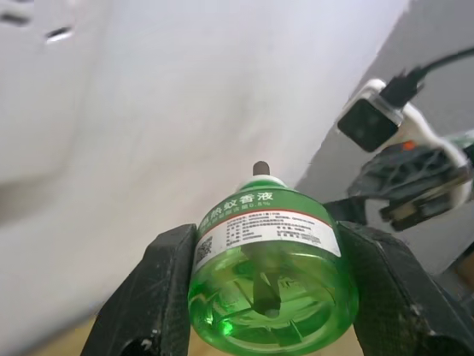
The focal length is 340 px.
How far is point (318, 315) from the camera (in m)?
0.085
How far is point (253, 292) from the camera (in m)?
0.081
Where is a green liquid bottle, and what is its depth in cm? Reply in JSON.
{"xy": [269, 270], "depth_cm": 7.8}
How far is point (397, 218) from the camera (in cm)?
25.0
